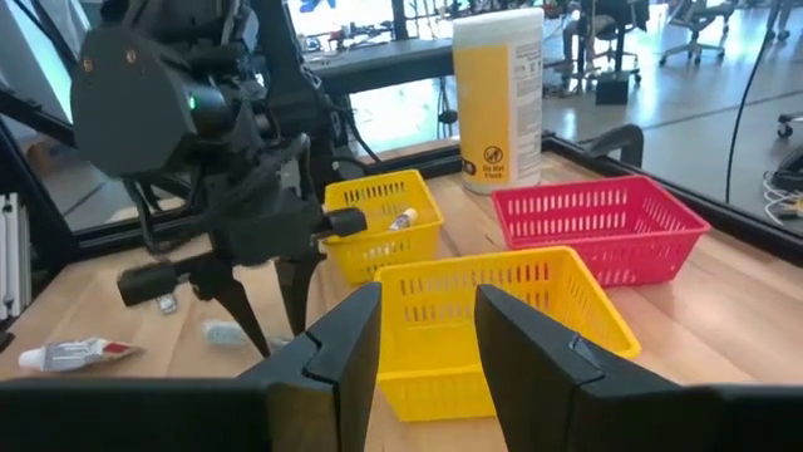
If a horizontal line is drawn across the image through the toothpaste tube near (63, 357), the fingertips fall above it.
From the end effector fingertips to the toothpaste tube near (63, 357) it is 15.2 in.
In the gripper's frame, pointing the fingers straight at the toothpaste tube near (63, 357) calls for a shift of 11.6 in left and 6.6 in down.
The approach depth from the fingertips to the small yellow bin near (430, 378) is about 3.4 in.
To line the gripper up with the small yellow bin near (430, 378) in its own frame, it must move 4.0 in down.
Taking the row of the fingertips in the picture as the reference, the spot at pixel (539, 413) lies below it.
